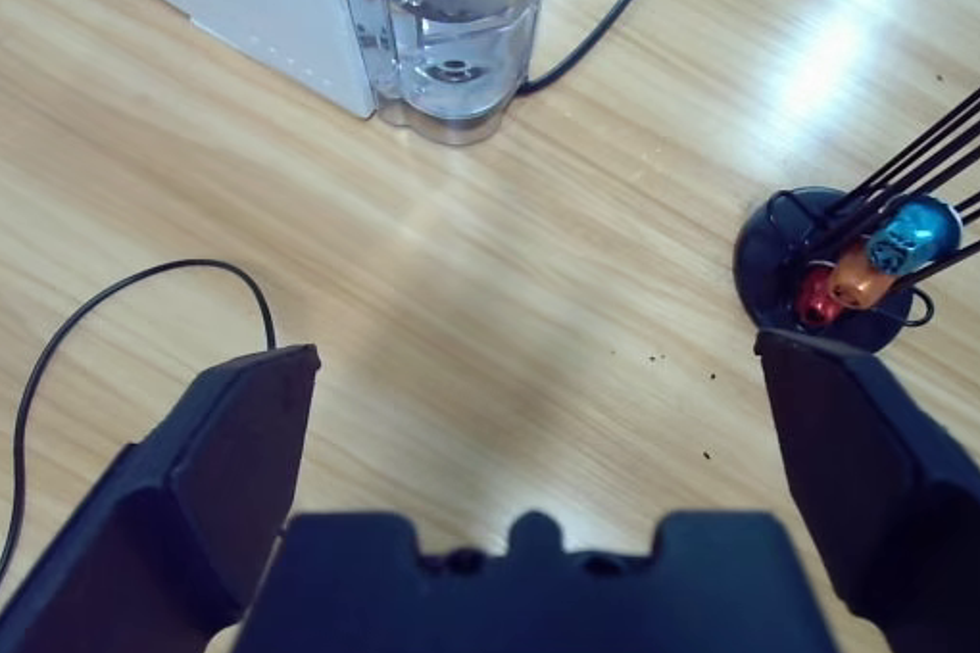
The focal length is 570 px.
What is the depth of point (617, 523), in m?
0.308
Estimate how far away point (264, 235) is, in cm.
31.9
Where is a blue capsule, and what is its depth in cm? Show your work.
Position in the image: (921, 235)
Edges: (899, 210), (925, 261)
Apparent span = √((925 − 899)² + (261 − 210)²) = 57 px
True span ≈ 2.5 cm
Distance from the camera = focal length × true span / apparent span = 570 × 2.5 / 57 = 25.0 cm
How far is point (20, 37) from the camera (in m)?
0.326
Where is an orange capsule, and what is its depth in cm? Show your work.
Position in the image: (856, 285)
Edges: (838, 261), (879, 301)
Apparent span = √((879 − 838)² + (301 − 261)²) = 57 px
True span ≈ 2.8 cm
Distance from the camera = focal length × true span / apparent span = 570 × 2.8 / 57 = 28.0 cm
